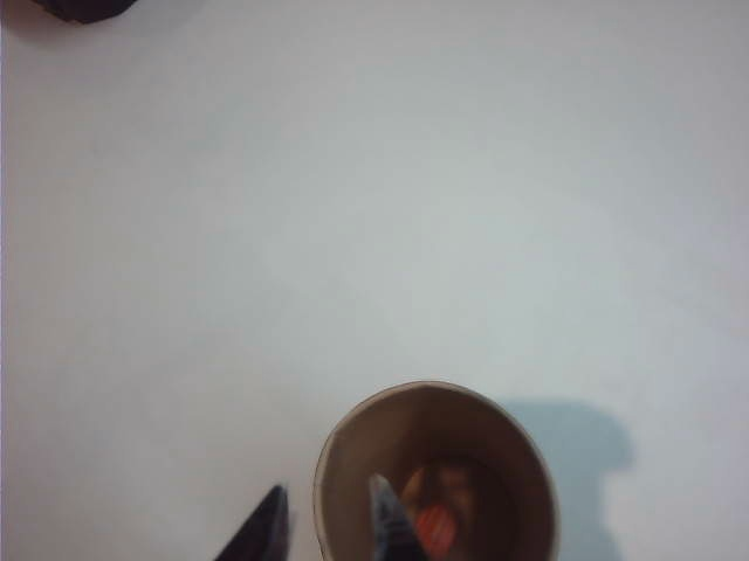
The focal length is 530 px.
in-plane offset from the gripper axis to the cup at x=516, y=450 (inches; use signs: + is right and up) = [2.1, -2.3]
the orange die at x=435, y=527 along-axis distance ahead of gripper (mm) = 82
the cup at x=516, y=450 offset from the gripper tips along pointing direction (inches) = 2.3
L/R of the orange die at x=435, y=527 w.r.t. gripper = right
